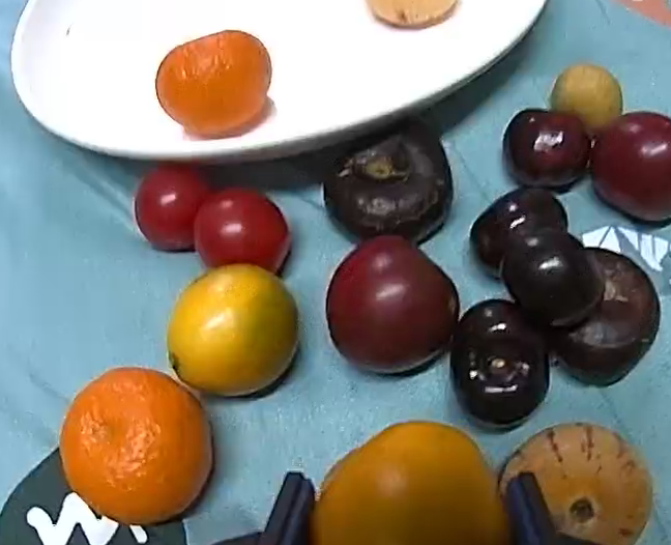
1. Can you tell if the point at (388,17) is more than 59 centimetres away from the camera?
No.
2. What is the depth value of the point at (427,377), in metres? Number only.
0.193
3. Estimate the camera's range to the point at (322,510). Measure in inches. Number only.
4.2
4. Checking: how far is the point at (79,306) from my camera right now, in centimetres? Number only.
22.3
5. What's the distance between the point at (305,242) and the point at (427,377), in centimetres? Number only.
6.5
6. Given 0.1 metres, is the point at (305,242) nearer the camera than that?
No.
